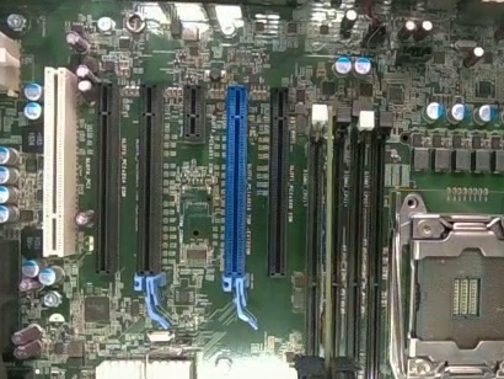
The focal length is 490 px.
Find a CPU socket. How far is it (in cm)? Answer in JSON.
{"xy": [467, 318], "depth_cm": 24.3}
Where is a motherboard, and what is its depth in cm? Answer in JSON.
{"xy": [253, 190], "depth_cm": 23.7}
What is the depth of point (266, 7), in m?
0.24
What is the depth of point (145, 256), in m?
0.23
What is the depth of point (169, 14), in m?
0.23
